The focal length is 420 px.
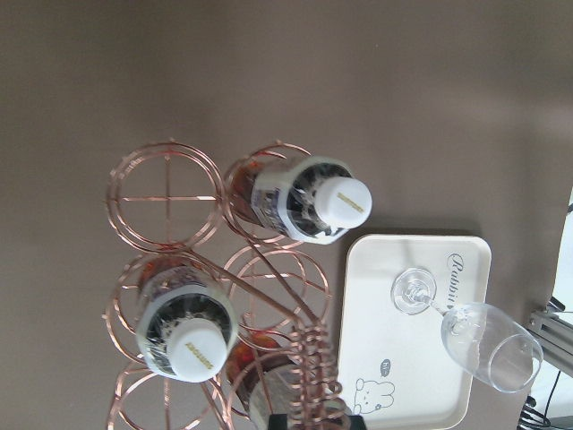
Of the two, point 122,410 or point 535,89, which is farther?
point 535,89

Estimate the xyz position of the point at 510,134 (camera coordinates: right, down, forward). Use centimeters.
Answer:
(31.5, -11.6, 58.6)

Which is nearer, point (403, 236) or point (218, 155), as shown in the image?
point (218, 155)

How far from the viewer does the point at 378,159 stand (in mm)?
549

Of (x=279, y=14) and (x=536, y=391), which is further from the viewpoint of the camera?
(x=536, y=391)

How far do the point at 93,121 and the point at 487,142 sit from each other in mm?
509

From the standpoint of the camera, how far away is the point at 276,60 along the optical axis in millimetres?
498

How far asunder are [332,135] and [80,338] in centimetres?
39.9

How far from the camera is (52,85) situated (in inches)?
17.75

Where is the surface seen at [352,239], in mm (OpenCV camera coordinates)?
(88, 30, 562)

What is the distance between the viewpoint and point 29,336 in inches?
19.40

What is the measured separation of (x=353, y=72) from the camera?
521 mm

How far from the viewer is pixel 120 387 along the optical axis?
52.5 centimetres

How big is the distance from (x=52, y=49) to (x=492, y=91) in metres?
0.55

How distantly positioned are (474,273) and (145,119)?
0.50 m

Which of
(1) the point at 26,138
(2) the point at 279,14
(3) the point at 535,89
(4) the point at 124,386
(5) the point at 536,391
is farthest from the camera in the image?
(5) the point at 536,391

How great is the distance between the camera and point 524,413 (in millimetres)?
719

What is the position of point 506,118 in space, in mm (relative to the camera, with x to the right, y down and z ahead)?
(306, -138, 580)

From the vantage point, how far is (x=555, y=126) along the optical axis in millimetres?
599

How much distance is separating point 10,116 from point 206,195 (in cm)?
22.5

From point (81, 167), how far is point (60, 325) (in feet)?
0.63

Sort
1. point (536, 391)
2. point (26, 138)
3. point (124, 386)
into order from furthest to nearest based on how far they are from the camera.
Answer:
1. point (536, 391)
2. point (124, 386)
3. point (26, 138)

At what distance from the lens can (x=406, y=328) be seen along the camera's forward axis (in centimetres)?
60.3
